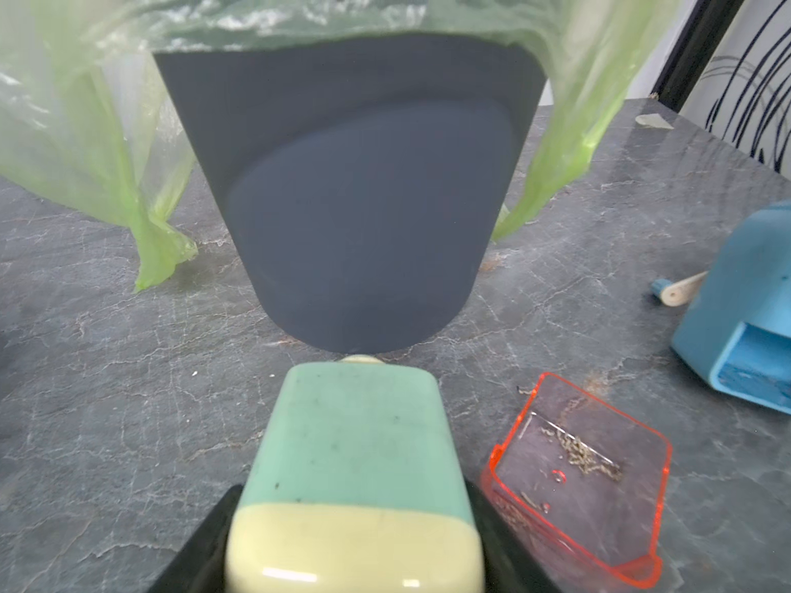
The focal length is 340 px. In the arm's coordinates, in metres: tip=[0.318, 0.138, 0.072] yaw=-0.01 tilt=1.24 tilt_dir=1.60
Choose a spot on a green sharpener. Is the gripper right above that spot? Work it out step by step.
Green sharpener: at (348, 440)
Spot straight below the gripper: (353, 499)
Gap right in the image ≈ 0.002 m
Gap up in the image ≈ 0.003 m
Image right, in the arm's axes = (cos(yaw), sin(yaw)) = (cos(-0.01), sin(-0.01)) = (1.000, -0.010)
Image up, in the arm's axes = (-sin(yaw), cos(yaw)) = (0.010, 1.000)
Move = gap right * image right + gap up * image up = 0.002 * (1.000, -0.010) + 0.003 * (0.010, 1.000) = (0.002, 0.003) m
Goal = tip + move = (0.318, 0.138) + (0.002, 0.003) = (0.320, 0.141) m
Distance to move = sqrt(0.002^2 + 0.003^2) = 0.004 m
Lined up (within 0.02 m)? 0.004 < 0.02, so yes
